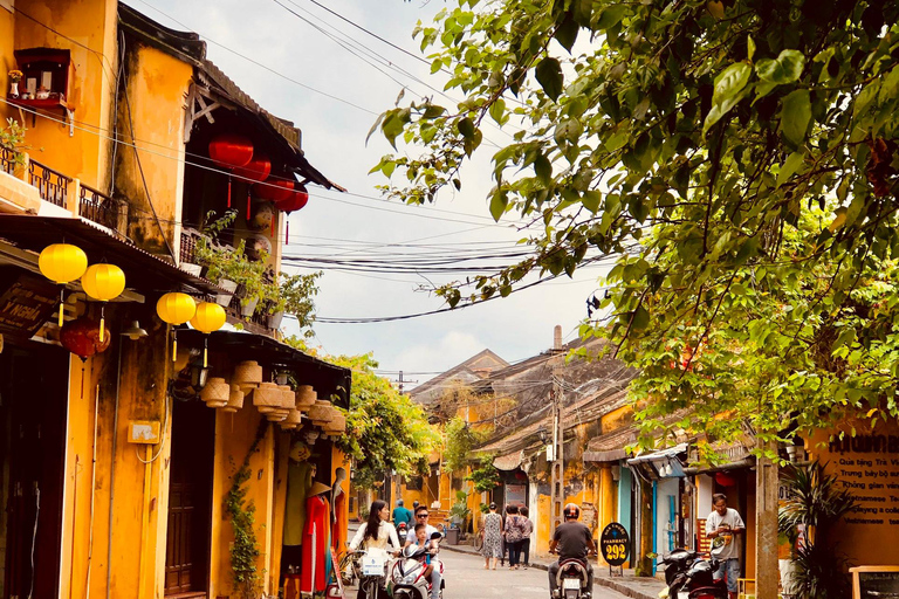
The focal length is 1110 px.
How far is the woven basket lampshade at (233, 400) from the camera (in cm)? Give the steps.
Edge pixels: (237, 384), (229, 412)
True size ≈ 35.4 cm
Size in pixels = √((237 − 229)² + (412 − 384)²) = 29 px
Depth = focal length × true size / size in pixels = 1110 × 35.4 / 29 = 1355.0 cm
